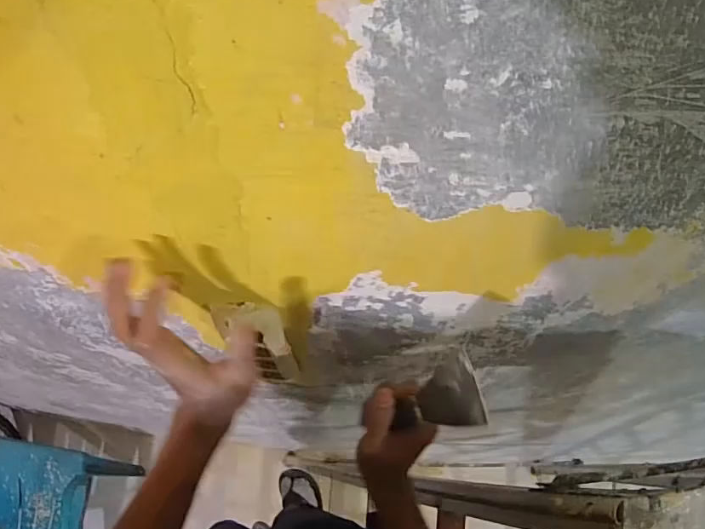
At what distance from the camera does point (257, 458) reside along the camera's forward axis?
1.817 metres

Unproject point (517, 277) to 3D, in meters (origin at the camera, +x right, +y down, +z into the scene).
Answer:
(0.120, 0.009, 0.367)

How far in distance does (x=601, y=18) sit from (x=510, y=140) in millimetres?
80

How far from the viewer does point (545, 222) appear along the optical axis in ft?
0.976

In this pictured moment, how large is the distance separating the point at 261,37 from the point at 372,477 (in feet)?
1.218

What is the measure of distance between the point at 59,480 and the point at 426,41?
1.729 meters

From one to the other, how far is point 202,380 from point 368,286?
0.461ft

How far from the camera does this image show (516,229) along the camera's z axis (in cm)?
30.6

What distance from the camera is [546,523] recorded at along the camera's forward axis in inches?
14.24

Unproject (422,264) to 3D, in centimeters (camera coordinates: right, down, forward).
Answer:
(4.9, 0.0, 36.2)

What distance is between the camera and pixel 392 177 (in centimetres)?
26.6

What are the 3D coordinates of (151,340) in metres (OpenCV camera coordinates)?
(-0.128, 0.049, 0.315)

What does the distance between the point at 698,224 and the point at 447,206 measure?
0.548ft

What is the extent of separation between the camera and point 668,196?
257 mm

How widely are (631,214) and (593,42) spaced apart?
0.140m

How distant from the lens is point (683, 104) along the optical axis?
0.193 meters

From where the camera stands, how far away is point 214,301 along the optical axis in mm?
432

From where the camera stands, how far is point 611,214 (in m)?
0.282
